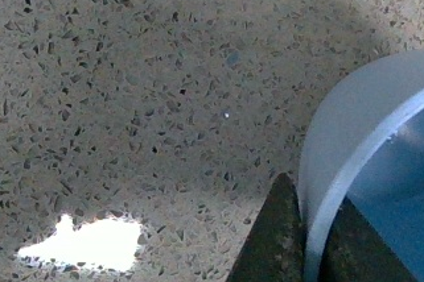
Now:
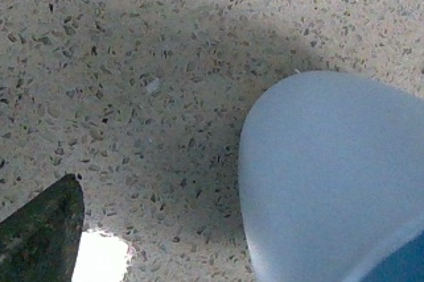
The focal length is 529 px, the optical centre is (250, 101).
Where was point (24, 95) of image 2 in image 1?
[103, 60]
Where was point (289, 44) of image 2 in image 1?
[369, 22]
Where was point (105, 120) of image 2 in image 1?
[182, 91]
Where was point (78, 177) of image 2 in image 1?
[153, 149]
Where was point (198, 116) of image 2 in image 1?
[276, 93]
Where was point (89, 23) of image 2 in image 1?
out of view
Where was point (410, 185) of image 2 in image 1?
moved
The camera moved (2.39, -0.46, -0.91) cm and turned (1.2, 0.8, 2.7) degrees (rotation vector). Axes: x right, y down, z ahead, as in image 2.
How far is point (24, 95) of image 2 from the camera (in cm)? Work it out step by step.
Match in image 1: (103, 60)
Lens distortion: small
With the camera's turn undone = (103, 60) rotated by (-1.2, -0.8, -2.7) degrees = (94, 78)
Parallax in x = 94 − 24 = 70 px
Pixels from centre = 94 − 250 = -156 px
Depth = (focal length × move right − pixels from centre × move ahead) / parallax = (529 × 2.39 − (-156) × (-0.91)) / 70 = (1264.31 − 141.96) / 70 = 1122.35 / 70 = 16.0 cm
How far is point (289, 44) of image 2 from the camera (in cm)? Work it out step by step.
Match in image 1: (369, 22)
Lens distortion: small
With the camera's turn undone = (369, 22) rotated by (-1.2, -0.8, -2.7) degrees = (357, 28)
Parallax in x = 357 − 289 = 68 px
Pixels from centre = 357 − 250 = 107 px
Depth = (focal length × move right − pixels from centre × move ahead) / parallax = (529 × 2.39 − 107 × (-0.91)) / 68 = (1264.31 − (-97.37)) / 68 = 1361.68 / 68 = 20.0 cm
